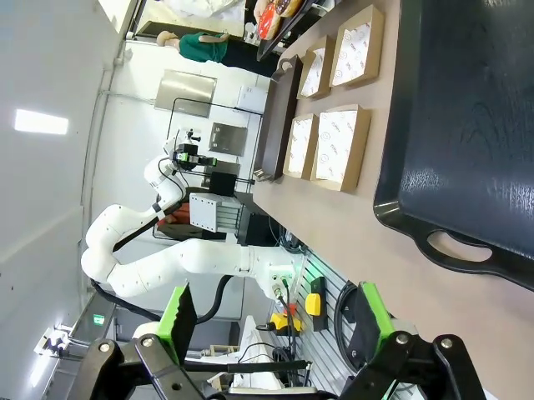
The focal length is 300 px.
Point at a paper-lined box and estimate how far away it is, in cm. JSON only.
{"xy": [304, 147], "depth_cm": 68.5}
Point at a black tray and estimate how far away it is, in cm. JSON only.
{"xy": [456, 172], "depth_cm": 28.0}
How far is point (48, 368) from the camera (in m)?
2.365
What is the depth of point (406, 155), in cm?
36.1
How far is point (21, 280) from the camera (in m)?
2.007
